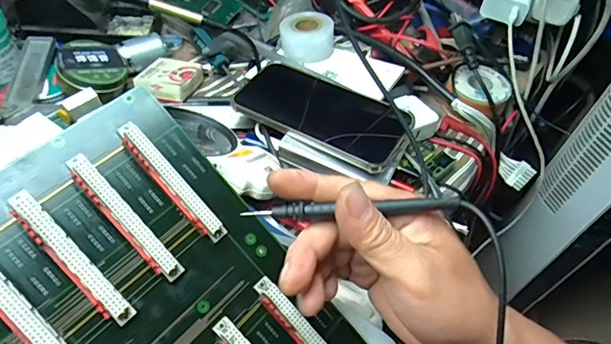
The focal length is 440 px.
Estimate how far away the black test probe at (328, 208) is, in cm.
24.3
